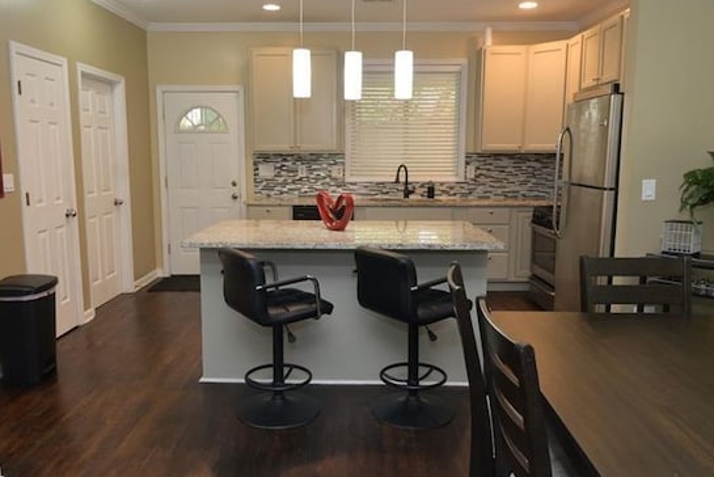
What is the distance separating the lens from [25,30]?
3663 mm

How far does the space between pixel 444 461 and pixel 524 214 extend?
3.43 metres

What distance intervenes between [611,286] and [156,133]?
4.90 metres

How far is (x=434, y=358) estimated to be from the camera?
129 inches

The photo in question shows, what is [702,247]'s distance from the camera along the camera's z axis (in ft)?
11.3

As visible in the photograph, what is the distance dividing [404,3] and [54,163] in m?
3.10

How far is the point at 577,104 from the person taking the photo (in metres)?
4.23

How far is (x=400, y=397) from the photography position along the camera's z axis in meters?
3.09

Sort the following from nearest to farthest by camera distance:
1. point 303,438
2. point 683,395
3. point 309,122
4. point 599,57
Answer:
point 683,395 < point 303,438 < point 599,57 < point 309,122

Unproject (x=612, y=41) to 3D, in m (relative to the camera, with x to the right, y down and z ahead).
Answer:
(1.90, -1.47, 4.25)

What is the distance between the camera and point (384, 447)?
2.63 meters

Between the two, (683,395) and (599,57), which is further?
(599,57)

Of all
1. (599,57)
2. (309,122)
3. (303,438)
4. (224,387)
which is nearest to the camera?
(303,438)

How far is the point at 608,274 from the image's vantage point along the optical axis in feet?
7.57

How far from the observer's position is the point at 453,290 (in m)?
1.62

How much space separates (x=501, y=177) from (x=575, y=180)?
179cm

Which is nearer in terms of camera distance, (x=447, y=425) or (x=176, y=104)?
(x=447, y=425)

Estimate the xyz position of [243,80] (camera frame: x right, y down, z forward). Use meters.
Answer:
(-1.18, -1.63, 5.82)

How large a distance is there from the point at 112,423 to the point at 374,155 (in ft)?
13.0

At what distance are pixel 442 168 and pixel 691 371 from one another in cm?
457

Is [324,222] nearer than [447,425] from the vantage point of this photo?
No

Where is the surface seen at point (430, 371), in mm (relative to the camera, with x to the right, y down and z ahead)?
(403, 732, 3136)

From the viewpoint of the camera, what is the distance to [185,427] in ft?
9.18
